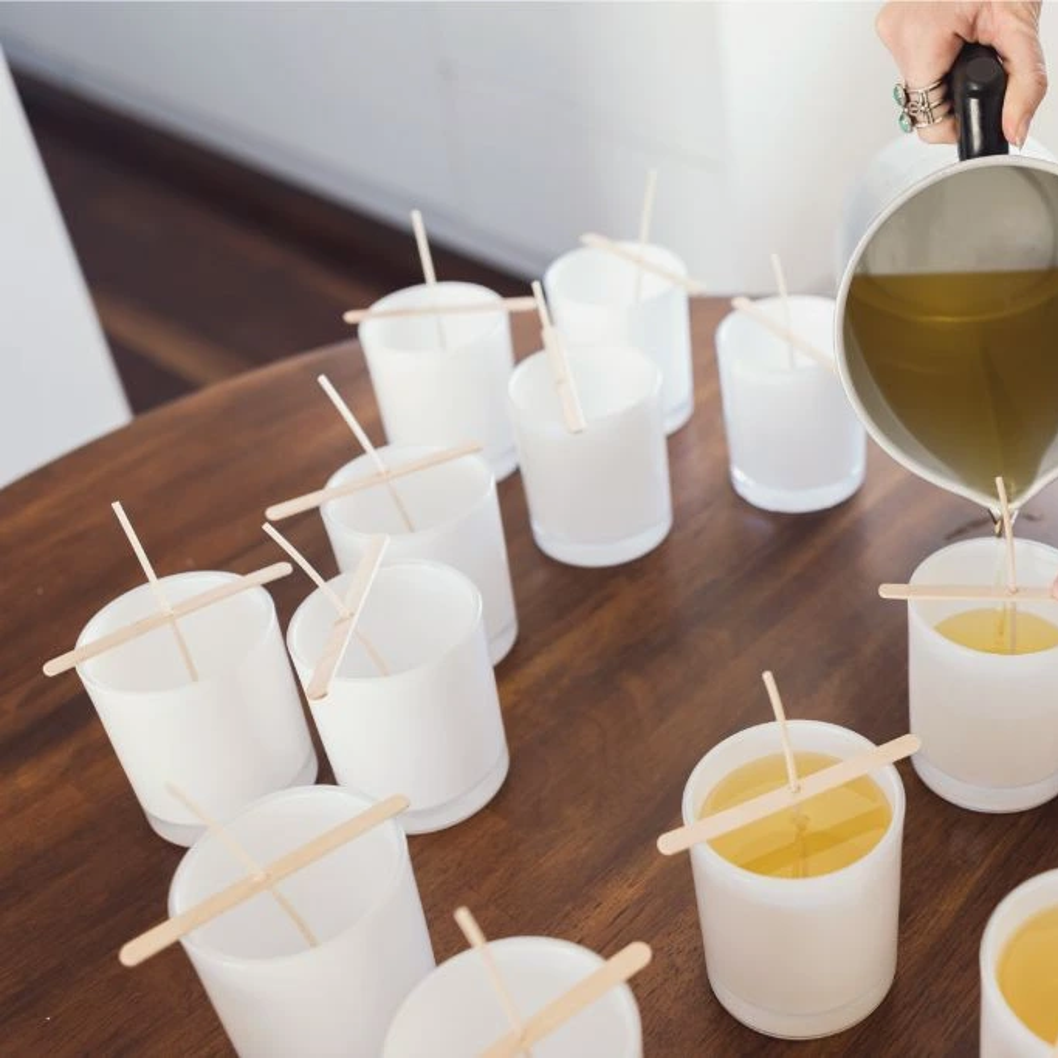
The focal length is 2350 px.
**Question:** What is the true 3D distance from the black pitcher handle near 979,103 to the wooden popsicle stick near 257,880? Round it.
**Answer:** 39 centimetres.

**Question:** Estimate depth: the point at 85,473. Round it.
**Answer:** 111 centimetres.

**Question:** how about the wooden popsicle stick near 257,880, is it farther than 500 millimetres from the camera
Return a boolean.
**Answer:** True

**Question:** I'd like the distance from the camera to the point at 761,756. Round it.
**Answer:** 88 centimetres.

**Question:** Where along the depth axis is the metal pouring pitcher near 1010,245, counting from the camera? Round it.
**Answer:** 94 centimetres.

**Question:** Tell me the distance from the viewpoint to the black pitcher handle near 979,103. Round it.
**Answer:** 90 centimetres.

